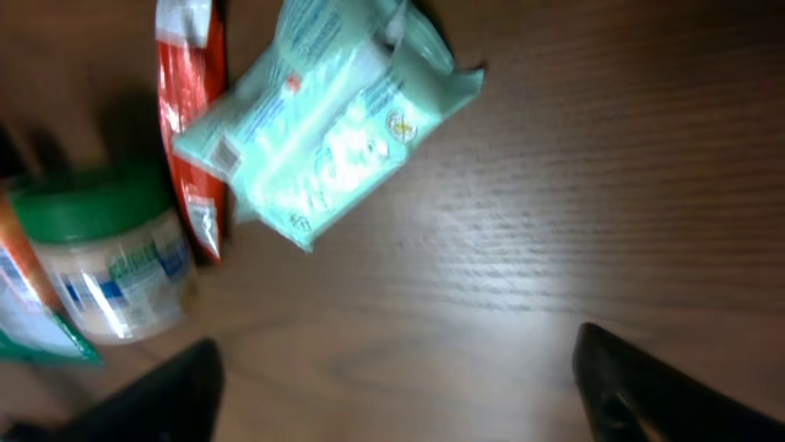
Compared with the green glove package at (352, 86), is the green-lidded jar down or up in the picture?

down

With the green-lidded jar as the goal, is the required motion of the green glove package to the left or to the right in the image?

left

